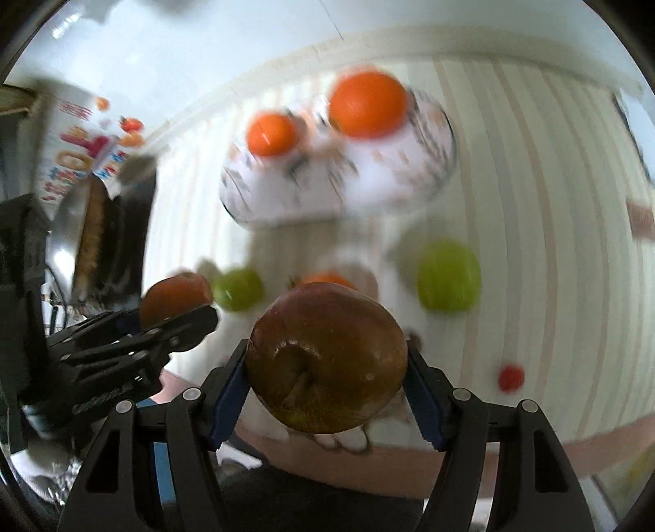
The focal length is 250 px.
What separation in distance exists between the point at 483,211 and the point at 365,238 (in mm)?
120

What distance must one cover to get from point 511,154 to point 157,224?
56.6 centimetres

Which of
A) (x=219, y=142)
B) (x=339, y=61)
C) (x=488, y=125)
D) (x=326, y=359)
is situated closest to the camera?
(x=326, y=359)

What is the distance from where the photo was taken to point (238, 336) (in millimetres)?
297

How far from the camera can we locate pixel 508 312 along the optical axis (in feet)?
0.599

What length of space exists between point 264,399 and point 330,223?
20.2 cm

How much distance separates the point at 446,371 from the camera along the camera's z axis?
0.660 feet

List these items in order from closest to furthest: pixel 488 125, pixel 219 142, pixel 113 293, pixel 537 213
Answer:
pixel 537 213
pixel 488 125
pixel 219 142
pixel 113 293

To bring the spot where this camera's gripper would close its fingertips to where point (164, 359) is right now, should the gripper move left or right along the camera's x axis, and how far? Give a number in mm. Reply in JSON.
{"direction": "left", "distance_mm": 86}

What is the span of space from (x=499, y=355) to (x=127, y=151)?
80.4 centimetres

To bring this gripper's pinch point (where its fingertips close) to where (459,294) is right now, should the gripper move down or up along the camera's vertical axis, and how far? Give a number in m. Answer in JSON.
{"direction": "up", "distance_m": 0.025}

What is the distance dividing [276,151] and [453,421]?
0.946 ft

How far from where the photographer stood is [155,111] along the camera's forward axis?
1.075 feet

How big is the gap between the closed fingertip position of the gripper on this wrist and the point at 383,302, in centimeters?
11.6

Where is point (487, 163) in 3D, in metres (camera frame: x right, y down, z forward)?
(0.162, -0.115, 0.197)

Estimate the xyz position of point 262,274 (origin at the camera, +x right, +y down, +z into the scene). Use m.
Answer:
(-0.074, -0.004, 0.289)

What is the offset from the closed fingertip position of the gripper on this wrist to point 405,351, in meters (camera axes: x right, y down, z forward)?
(0.028, -0.010, -0.042)

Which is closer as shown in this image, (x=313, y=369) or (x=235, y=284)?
(x=313, y=369)

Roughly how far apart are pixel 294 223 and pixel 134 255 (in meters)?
0.411

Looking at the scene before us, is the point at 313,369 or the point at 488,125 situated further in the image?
the point at 488,125

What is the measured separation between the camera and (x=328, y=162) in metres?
0.259

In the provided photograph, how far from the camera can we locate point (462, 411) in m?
0.060

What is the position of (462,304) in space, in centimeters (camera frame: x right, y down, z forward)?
(10.2, 2.0, 16.8)

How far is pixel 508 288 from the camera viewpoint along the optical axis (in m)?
0.184

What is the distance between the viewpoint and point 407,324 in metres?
0.220

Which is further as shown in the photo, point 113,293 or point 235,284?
point 113,293

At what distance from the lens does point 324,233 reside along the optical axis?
0.855 feet
